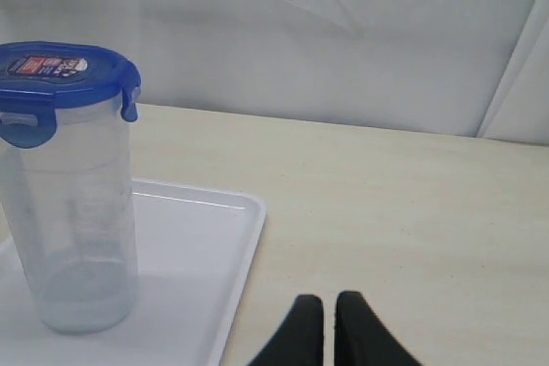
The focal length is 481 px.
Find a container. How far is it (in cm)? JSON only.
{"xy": [80, 216], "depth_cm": 29.4}
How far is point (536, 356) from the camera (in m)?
0.381
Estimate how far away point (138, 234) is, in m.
0.445
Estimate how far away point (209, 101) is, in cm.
70.9
